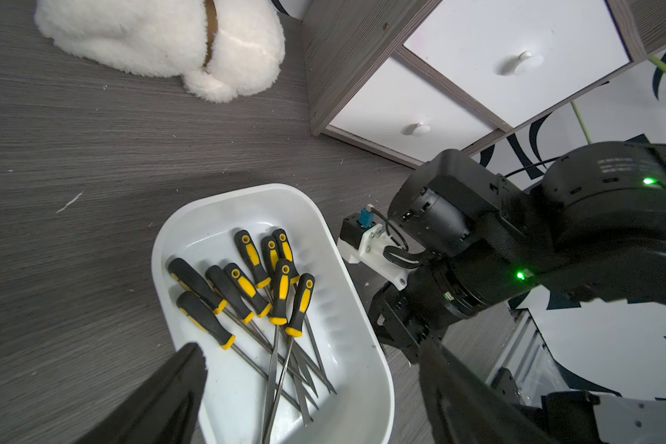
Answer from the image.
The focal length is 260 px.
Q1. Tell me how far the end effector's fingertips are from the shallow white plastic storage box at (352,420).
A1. Approx. 214 millimeters.

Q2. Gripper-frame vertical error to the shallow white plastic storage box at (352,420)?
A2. 195 millimeters down.

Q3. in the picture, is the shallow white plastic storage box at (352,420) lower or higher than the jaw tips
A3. Lower.

